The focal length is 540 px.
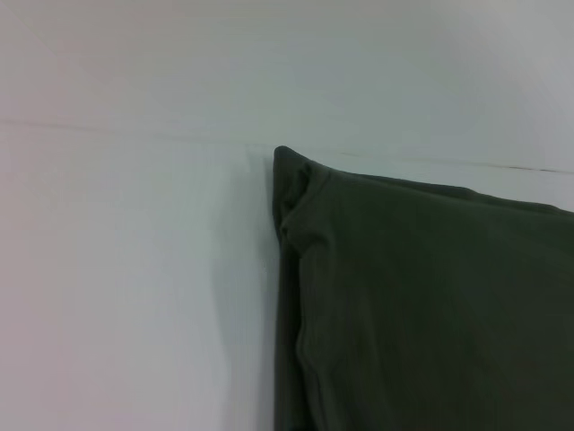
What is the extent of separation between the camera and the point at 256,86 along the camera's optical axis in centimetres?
37.5

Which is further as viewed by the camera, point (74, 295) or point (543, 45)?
point (543, 45)

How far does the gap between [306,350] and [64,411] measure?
100 millimetres

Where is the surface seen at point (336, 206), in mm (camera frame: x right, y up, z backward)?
(32, 7, -313)

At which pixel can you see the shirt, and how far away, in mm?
[421, 306], 285 mm

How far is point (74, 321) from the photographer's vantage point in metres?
0.224

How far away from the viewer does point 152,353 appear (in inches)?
8.88

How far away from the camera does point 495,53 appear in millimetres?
541

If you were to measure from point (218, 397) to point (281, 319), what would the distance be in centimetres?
4.8

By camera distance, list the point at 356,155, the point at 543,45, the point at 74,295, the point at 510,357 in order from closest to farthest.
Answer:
the point at 74,295
the point at 510,357
the point at 356,155
the point at 543,45

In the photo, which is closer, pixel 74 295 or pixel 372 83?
pixel 74 295

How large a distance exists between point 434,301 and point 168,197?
150 mm

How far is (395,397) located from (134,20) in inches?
11.74

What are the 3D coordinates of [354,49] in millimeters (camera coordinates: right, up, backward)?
(61, 140, -454)

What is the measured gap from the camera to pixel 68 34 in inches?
13.68

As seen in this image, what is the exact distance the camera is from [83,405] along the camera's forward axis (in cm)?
20.4

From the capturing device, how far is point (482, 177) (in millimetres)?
390

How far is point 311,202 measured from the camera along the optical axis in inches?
12.03
